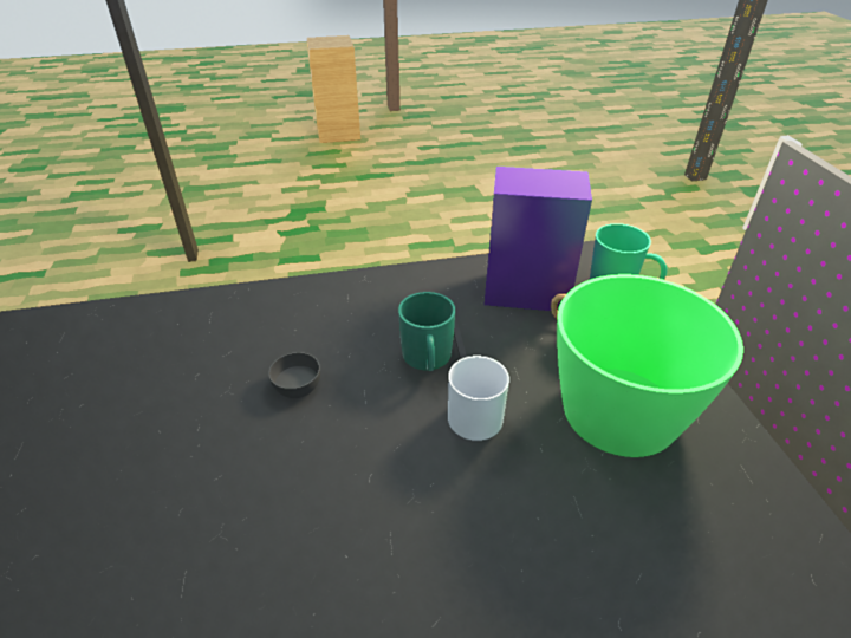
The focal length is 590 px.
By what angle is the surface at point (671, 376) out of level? Approximately 76 degrees.
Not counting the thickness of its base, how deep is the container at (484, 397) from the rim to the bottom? Approximately 0.082 metres.
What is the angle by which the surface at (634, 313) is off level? Approximately 80 degrees.
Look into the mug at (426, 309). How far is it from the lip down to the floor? Approximately 0.086 metres.
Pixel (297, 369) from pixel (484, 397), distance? Approximately 0.287 metres.
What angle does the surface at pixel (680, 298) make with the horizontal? Approximately 84 degrees.
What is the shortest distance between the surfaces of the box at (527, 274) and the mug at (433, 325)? Approximately 0.114 metres.
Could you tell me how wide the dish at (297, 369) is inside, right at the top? Approximately 0.072 metres.
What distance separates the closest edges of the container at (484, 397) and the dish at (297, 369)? Approximately 0.195 metres.
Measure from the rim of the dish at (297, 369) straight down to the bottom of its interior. Approximately 0.024 metres.
